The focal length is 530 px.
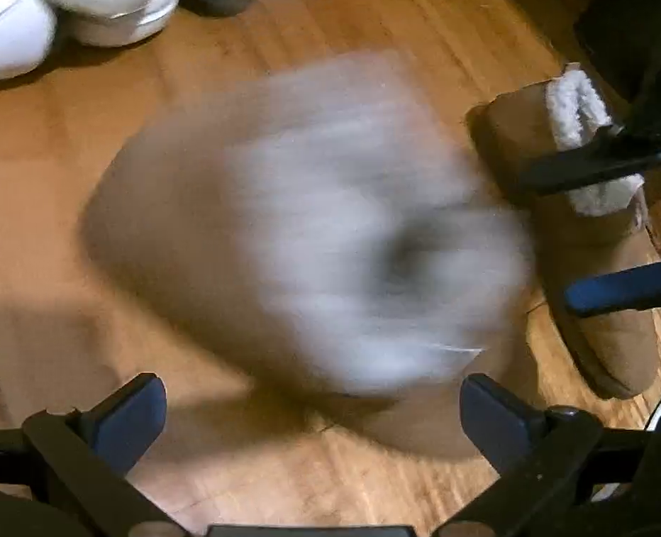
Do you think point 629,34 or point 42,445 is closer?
point 42,445

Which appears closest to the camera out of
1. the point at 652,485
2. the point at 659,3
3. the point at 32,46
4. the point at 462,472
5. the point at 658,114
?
the point at 652,485

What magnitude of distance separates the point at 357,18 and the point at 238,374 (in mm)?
307

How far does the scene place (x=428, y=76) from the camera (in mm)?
409

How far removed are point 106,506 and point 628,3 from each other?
72.5cm

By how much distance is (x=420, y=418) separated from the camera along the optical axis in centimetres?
27.5

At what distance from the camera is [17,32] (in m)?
0.20

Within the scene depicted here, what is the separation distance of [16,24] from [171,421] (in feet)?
0.66

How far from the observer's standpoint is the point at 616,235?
0.32 metres

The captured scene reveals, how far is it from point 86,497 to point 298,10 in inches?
15.16

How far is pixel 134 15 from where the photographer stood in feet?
0.86

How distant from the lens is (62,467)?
0.07 meters

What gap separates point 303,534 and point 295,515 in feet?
0.60

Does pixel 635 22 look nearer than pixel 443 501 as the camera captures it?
No

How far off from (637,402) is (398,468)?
9.35 inches

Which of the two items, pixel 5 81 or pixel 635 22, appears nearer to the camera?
pixel 5 81

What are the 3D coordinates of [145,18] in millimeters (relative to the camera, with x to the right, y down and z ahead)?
(-107, -146, 272)

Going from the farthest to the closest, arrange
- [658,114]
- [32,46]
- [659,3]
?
[659,3], [32,46], [658,114]

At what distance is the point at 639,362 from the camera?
1.076 feet

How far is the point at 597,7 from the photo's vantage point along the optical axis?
58.4 centimetres

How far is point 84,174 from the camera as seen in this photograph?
0.817 ft

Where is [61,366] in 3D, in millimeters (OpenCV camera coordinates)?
(-117, 43, 208)

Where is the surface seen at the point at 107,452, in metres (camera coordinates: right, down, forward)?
(-0.047, 0.040, 0.102)
